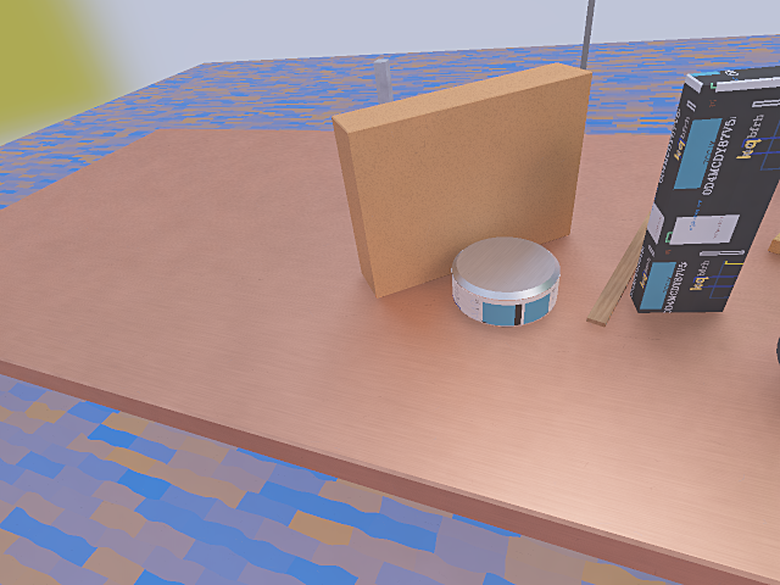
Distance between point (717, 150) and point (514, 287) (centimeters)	14.7 cm
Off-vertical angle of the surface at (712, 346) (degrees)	90°
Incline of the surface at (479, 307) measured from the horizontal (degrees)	90°
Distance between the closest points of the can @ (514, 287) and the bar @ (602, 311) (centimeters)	2.6 cm
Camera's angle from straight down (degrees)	52°
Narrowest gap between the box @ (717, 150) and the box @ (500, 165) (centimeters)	9.7 cm
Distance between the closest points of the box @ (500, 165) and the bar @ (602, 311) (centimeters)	5.4 cm
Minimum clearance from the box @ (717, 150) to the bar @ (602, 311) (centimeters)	0.5 cm
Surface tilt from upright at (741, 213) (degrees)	0°
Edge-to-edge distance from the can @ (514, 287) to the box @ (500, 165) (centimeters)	0.7 cm
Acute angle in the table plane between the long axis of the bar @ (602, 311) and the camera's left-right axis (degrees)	53°
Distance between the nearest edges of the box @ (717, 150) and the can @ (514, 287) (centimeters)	5.7 cm
